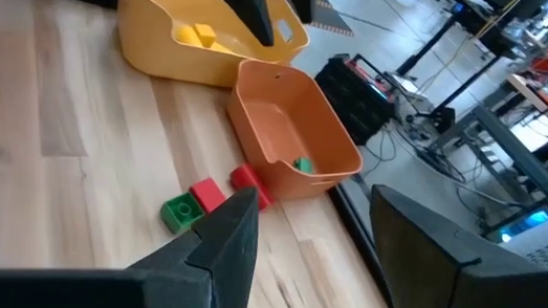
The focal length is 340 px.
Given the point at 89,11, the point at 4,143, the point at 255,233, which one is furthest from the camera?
the point at 89,11

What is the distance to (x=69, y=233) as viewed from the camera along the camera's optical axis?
30.8 centimetres

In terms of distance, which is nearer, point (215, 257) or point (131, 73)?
point (215, 257)

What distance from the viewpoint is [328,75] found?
2.191 meters

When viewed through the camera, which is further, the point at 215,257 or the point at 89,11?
the point at 89,11

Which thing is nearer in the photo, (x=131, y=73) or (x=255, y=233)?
(x=255, y=233)

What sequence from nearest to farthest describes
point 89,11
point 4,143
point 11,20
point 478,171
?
point 4,143, point 11,20, point 89,11, point 478,171

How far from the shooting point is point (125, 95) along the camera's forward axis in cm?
43.9

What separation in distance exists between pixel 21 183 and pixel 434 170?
294.9 centimetres

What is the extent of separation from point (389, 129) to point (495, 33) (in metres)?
1.042

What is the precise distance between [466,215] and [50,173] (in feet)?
9.449

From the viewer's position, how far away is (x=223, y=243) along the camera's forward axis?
71 mm

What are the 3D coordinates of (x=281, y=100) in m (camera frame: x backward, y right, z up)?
(-0.570, 0.013, 0.091)

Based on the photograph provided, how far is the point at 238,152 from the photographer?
47.9 cm

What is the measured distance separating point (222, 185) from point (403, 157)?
2.504 metres

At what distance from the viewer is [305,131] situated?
0.554 meters

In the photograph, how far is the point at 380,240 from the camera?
92mm

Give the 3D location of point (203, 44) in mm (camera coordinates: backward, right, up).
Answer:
(-568, -118, 185)

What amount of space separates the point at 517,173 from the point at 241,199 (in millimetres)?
3335

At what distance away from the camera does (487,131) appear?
2598 mm

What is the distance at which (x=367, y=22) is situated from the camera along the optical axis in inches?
160.93

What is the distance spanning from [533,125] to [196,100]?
9.870ft

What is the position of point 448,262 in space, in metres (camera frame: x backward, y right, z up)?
(-0.061, 0.032, -0.020)
